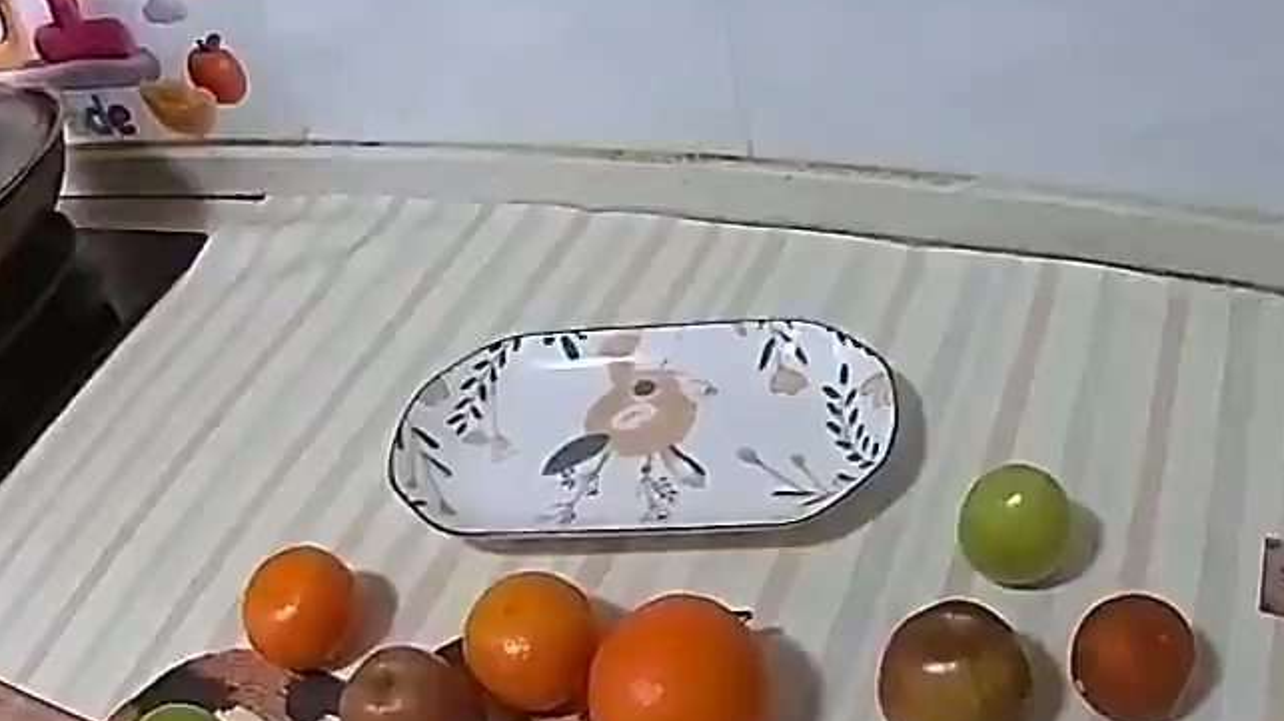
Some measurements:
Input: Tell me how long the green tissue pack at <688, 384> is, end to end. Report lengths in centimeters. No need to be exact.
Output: There isn't a green tissue pack in this view.
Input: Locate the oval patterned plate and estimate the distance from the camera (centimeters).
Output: <454, 428>, 68 cm
